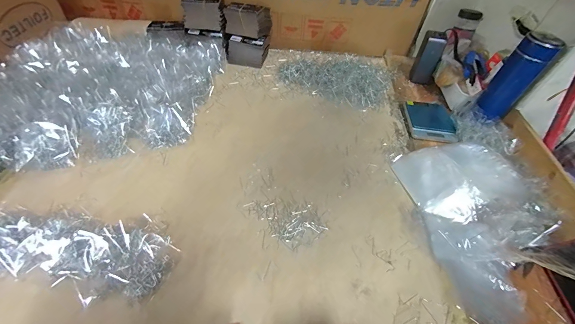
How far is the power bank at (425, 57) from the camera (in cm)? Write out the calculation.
Edges: (439, 31), (418, 83)
Real size: about 15.4 cm
Apparent size = sqrt((439 - 418)^2 + (83 - 31)^2) = 56 px
Focal length: about 270 px
Depth = focal length * real size / apparent size = 270 * 15.4 / 56 = 74.2 cm
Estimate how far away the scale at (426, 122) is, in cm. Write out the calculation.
Edges: (405, 120), (454, 124)
Real size: about 12.2 cm
Apparent size = sqrt((454 - 405)^2 + (124 - 120)^2) = 49 px
Depth = focal length * real size / apparent size = 270 * 12.2 / 49 = 67.2 cm
